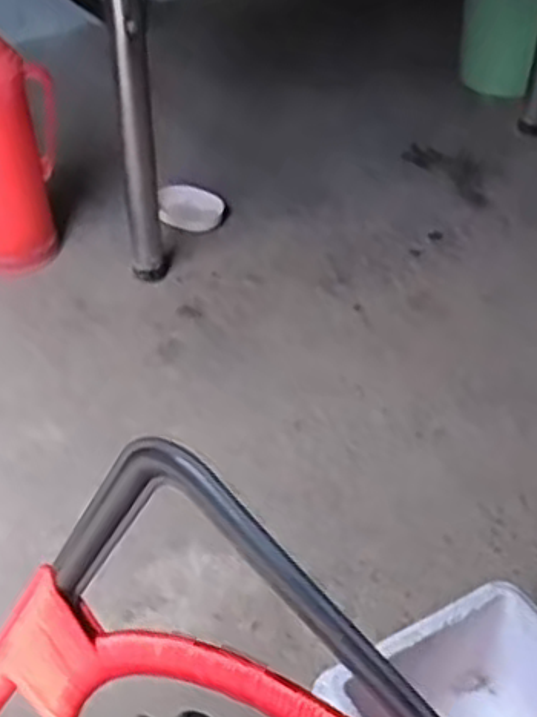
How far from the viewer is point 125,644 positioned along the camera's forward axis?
0.347m

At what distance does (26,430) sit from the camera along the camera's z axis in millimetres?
1251

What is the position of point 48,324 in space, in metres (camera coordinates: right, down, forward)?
(-0.331, -0.047, 1.431)

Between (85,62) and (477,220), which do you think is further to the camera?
(85,62)

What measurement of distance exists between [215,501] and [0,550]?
33.92 inches

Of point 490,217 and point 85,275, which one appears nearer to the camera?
point 85,275

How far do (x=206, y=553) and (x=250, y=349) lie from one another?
40.1 centimetres

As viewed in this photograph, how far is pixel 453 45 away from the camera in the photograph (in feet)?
6.709

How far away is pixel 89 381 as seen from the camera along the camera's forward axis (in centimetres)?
133.2

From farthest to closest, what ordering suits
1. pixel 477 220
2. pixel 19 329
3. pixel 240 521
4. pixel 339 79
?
pixel 339 79 > pixel 477 220 > pixel 19 329 > pixel 240 521

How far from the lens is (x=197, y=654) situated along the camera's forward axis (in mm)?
322

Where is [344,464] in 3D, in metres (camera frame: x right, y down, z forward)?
(0.096, 0.137, 1.196)

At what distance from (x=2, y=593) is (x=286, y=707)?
80.2 centimetres

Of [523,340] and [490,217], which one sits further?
[490,217]

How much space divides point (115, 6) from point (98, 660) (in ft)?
3.518

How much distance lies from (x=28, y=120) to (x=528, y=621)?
1001 mm

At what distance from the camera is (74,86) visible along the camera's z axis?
2544mm

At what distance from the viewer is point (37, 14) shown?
7.878ft

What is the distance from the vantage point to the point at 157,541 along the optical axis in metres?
1.074

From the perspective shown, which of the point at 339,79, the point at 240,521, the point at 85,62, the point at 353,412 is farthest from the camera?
the point at 85,62

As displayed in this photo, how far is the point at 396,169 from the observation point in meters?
1.823

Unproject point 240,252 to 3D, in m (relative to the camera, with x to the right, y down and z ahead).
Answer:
(-0.047, -0.167, 1.577)

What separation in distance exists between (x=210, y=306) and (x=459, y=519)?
0.538 metres
